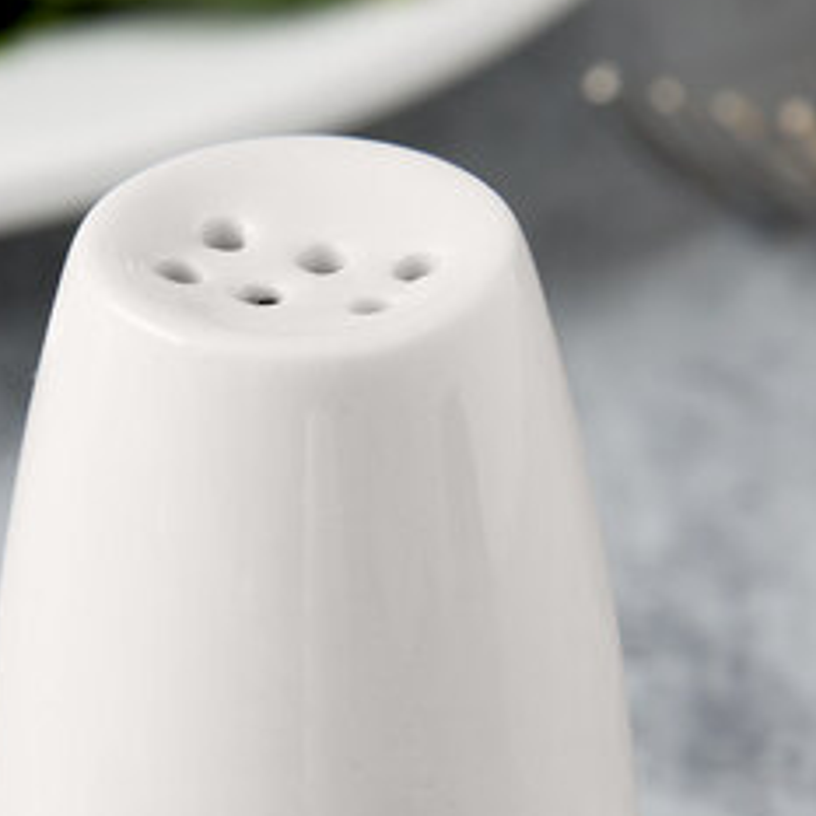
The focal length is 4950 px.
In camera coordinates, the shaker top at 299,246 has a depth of 12.1 inches.
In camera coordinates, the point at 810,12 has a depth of 19.2 inches.
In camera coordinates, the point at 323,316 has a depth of 11.8 inches.
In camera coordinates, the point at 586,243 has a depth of 17.7 inches.
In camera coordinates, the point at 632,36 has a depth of 19.0 inches.
